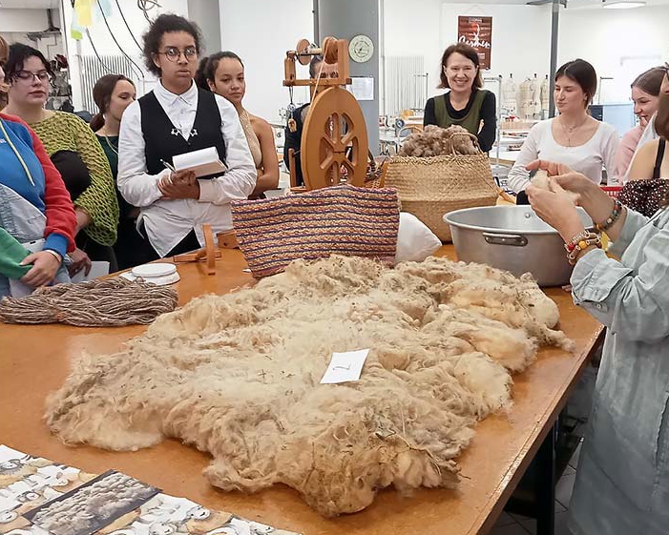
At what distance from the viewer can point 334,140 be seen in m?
2.27

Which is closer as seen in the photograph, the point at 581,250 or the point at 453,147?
the point at 581,250

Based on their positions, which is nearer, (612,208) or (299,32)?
(612,208)

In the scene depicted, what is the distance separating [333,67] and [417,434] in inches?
60.0

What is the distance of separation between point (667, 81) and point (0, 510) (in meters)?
1.36

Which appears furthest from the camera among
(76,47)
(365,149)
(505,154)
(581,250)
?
(76,47)

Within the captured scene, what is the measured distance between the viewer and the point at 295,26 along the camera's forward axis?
11195 millimetres

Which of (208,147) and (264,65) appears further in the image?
(264,65)

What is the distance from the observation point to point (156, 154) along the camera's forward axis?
2.44m

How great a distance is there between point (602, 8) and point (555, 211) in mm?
12690

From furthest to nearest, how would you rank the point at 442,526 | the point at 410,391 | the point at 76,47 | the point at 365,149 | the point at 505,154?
the point at 76,47 → the point at 505,154 → the point at 365,149 → the point at 410,391 → the point at 442,526

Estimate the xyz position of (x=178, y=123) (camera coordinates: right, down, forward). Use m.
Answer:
(-0.57, -0.53, 2.48)

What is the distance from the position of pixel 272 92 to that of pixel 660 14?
6.71 meters

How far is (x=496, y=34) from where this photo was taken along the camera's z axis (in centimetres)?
1245

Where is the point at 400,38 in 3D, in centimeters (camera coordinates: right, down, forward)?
(116, -403, 1189)

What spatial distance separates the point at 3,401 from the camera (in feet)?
4.03

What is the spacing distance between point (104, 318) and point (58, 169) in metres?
1.20

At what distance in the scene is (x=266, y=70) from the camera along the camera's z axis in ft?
36.5

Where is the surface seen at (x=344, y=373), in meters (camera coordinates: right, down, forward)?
(0.02, 0.17, 1.14)

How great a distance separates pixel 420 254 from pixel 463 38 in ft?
36.3

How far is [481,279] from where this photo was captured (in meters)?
1.58

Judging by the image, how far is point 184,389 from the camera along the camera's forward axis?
110cm

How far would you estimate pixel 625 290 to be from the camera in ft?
3.84
